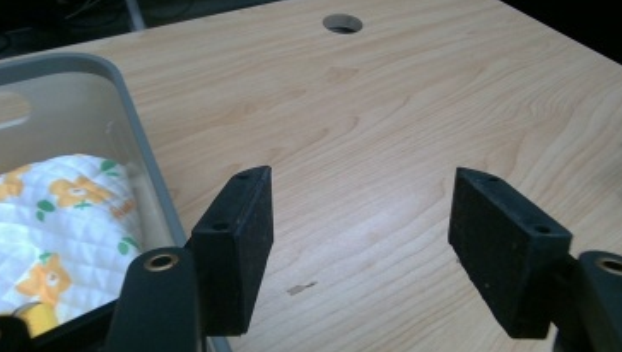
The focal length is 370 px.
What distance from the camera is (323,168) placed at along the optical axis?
0.974ft

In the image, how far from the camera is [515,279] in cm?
7.3

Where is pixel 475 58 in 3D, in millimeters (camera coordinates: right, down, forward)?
(189, -134, 416)

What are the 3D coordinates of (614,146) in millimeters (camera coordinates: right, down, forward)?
(284, -28, 332)

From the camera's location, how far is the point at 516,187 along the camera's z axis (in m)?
0.293

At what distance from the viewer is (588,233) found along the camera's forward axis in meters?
0.267

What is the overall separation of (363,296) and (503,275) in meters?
0.164

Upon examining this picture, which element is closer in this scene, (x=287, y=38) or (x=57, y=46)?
(x=287, y=38)

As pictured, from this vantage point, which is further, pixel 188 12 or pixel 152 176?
pixel 188 12

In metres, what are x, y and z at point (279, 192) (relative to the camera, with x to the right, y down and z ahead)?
(-0.023, 0.012, 0.280)

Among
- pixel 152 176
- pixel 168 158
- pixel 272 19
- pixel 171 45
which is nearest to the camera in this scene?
pixel 152 176

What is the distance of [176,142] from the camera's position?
0.308 metres

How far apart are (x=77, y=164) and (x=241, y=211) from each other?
0.202 meters

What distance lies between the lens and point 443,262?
0.814ft

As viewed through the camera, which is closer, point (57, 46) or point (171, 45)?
point (171, 45)

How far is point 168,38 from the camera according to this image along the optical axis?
409 millimetres

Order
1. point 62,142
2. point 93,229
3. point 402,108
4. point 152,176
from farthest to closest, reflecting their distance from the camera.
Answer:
point 402,108 > point 62,142 > point 93,229 > point 152,176

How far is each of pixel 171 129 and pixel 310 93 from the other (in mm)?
130

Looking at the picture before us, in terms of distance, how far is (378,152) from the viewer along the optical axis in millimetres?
311

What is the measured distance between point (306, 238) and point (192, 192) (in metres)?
0.092

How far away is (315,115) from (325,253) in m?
0.140

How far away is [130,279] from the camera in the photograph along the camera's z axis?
64mm

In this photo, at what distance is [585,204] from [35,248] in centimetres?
38.0
